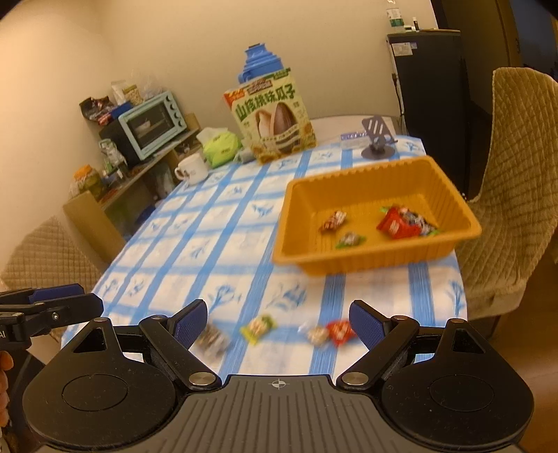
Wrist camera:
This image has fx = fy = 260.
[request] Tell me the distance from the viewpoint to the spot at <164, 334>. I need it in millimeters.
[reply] 77
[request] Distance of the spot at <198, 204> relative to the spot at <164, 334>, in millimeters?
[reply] 678
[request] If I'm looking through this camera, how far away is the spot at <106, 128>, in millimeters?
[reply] 1165
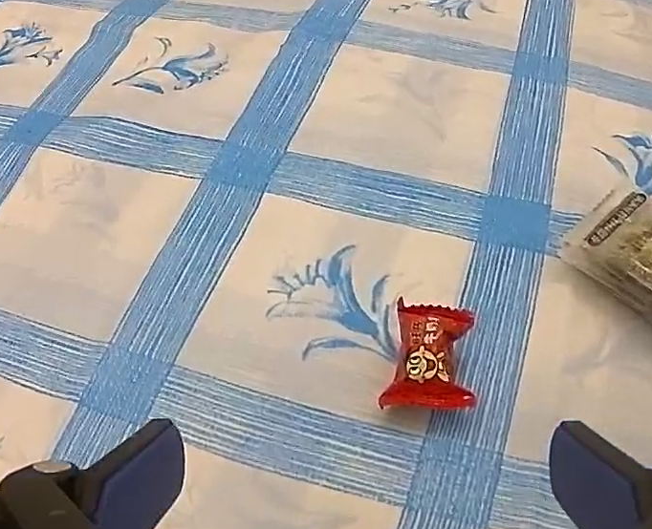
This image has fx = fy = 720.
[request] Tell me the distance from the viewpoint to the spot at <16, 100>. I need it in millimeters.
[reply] 358
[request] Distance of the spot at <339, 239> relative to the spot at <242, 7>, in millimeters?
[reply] 188
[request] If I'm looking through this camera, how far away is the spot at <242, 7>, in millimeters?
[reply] 400
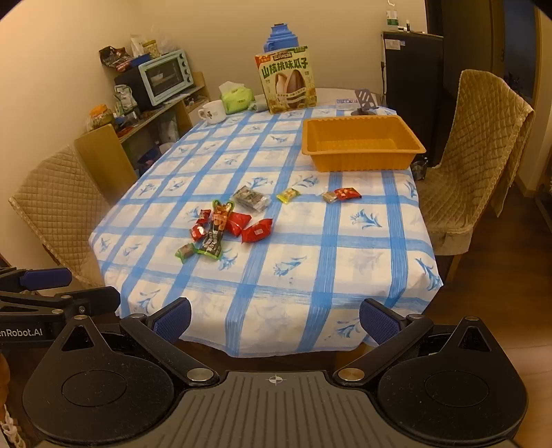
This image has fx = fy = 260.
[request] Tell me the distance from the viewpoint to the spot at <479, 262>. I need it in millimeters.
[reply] 1112
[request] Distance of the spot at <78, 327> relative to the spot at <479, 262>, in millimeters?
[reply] 1599
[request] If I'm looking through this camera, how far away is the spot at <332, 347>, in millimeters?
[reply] 389
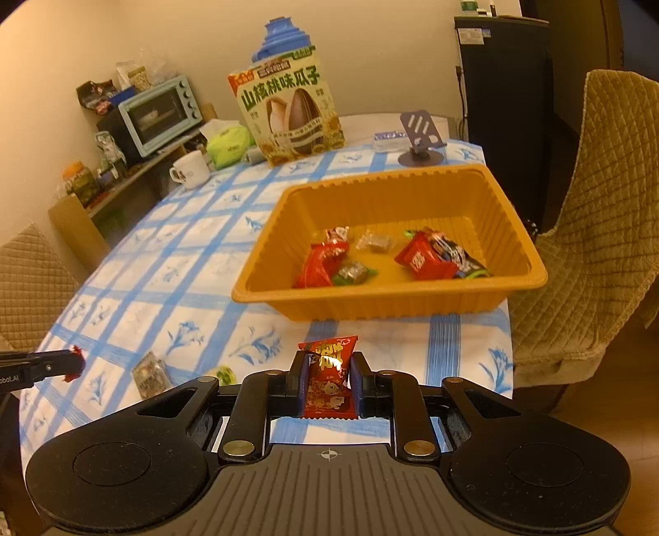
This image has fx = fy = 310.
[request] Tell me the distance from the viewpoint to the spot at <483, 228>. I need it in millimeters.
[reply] 331
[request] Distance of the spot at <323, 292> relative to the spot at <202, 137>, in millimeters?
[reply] 1566
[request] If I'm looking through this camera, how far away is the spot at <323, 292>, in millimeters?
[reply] 253
